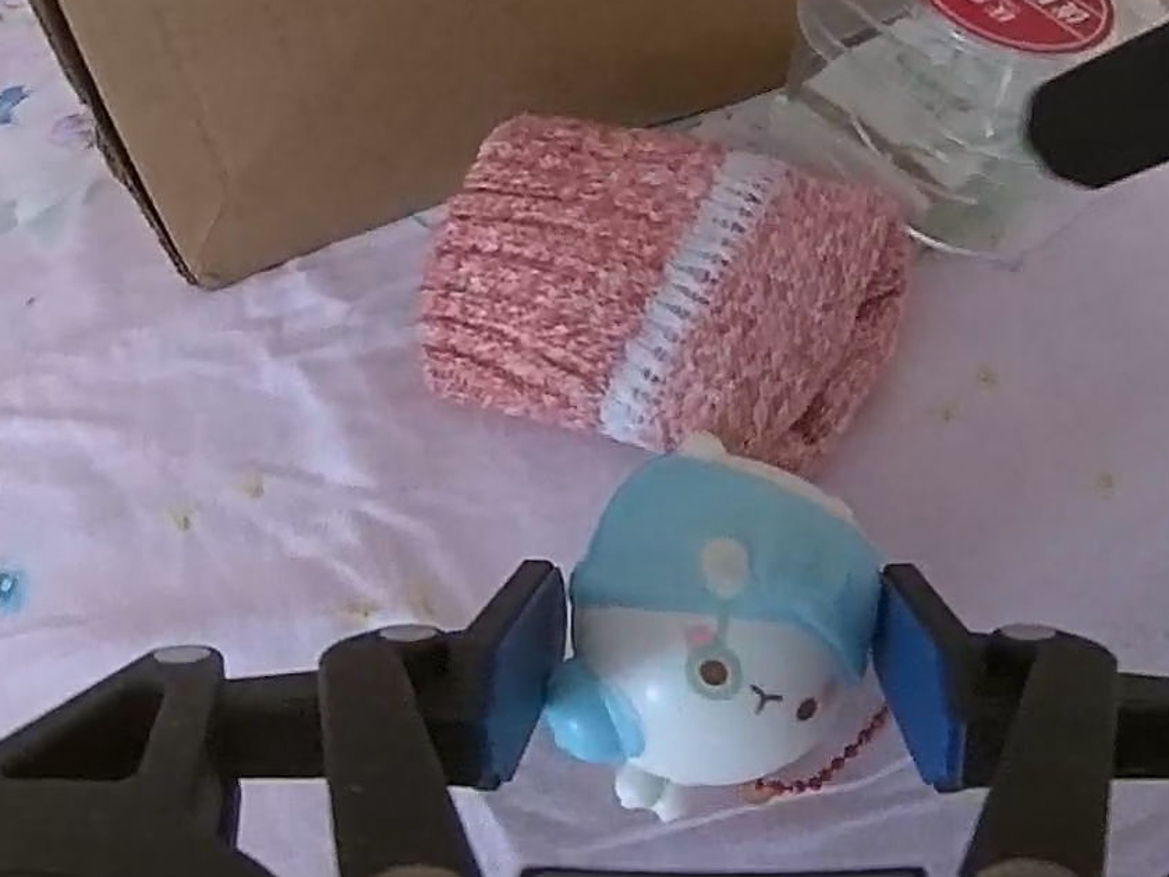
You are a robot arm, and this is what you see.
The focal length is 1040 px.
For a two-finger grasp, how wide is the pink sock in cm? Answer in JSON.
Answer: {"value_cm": 6.0}
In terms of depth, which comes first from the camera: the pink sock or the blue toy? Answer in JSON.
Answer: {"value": "blue toy"}
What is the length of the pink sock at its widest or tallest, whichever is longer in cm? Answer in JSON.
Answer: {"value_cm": 8.9}
